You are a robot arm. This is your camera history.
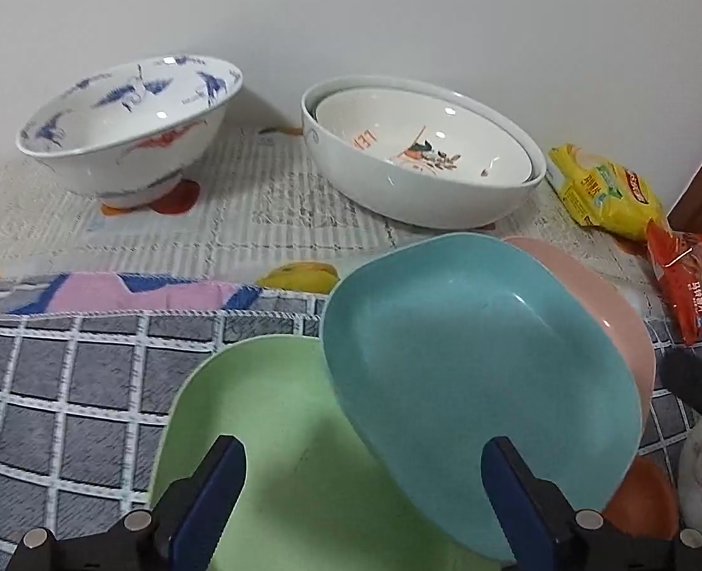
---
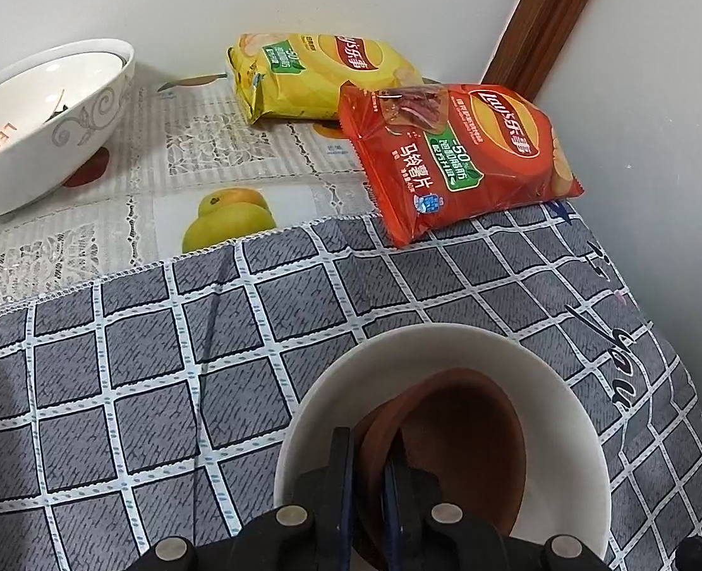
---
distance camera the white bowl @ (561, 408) Its depth is about 130 mm.
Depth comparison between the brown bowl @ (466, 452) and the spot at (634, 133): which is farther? My answer is the spot at (634, 133).
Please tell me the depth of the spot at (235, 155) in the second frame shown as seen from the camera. About 258 mm.
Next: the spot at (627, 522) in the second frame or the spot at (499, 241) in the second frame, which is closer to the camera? The closer one is the spot at (627, 522) in the second frame.
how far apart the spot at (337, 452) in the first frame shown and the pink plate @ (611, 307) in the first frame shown roughly 216 mm
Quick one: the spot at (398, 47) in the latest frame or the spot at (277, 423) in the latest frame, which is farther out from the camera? I think the spot at (398, 47) in the latest frame.
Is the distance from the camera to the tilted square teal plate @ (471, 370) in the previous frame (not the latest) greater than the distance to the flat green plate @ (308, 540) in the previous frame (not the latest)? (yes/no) Yes.
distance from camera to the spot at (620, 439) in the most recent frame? Its depth is about 177 mm.
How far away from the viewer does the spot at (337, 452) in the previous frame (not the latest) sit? About 164 mm.
